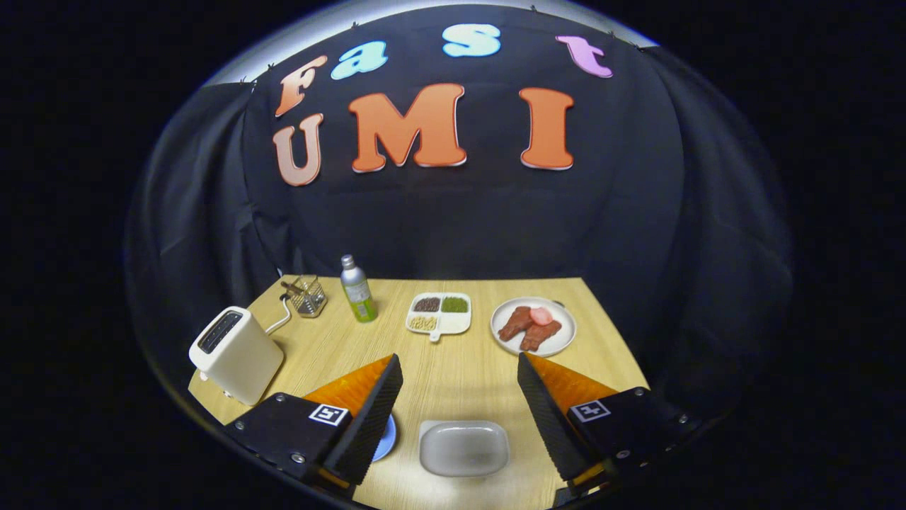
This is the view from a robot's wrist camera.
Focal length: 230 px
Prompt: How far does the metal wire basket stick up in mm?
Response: 137mm

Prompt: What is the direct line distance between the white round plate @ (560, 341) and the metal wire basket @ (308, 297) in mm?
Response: 660mm

